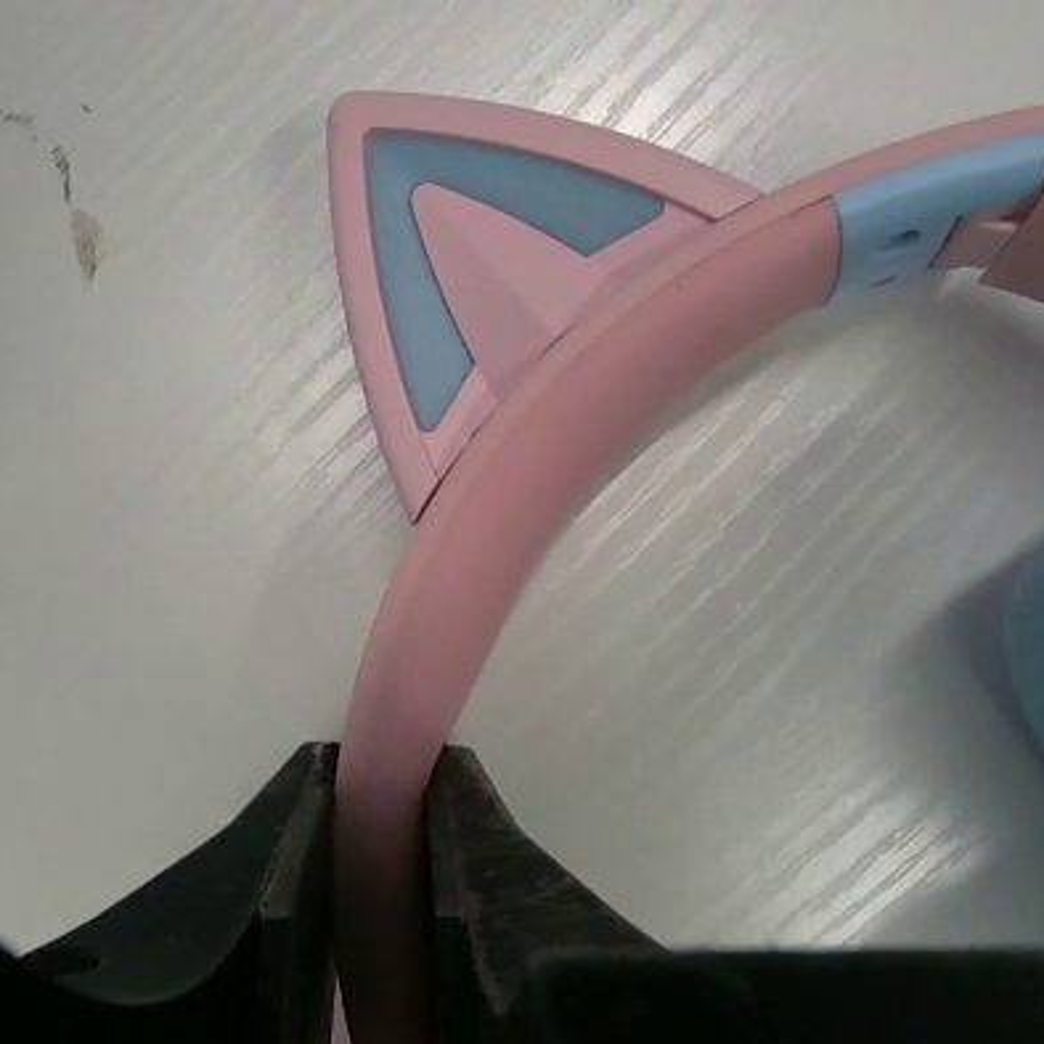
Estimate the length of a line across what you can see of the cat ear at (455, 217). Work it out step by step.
Physical size ≈ 3.8 cm
Endpoints: (344, 99), (564, 332)
Apparent size = √((564 - 344)² + (332 - 99)²) = 320 px
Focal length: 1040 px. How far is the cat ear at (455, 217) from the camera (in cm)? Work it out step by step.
Depth = focal length × physical size / apparent size = 1040 × 3.8 / 320 = 12.3 cm
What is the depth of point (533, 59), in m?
0.14
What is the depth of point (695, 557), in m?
0.14
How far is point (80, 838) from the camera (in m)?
0.15
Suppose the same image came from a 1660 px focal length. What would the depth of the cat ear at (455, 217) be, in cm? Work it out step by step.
Depth = focal length × physical size / apparent size = 1660 × 3.8 / 320 = 19.7 cm
